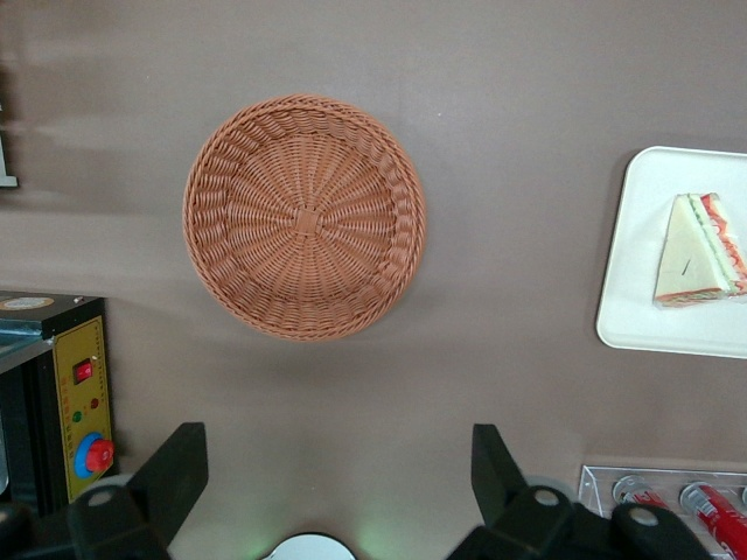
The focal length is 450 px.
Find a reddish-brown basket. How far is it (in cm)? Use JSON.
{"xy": [304, 219], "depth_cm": 58.7}
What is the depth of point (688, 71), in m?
0.547
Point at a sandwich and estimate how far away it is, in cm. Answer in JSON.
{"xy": [698, 251], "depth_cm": 52.7}
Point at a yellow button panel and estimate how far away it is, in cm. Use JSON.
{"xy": [72, 391], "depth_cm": 56.6}
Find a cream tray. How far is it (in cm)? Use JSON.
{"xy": [635, 268], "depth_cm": 59.7}
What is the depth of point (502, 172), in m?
0.579
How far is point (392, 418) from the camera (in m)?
0.657
